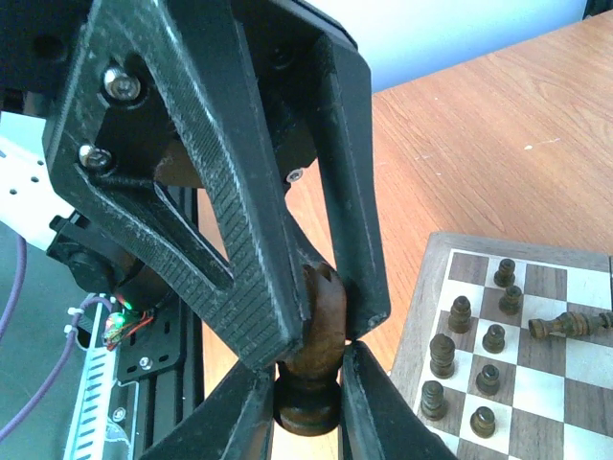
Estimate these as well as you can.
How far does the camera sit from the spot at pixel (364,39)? 59.6 cm
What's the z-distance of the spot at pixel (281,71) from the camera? 10.8 cm
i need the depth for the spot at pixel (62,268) 52.7 cm
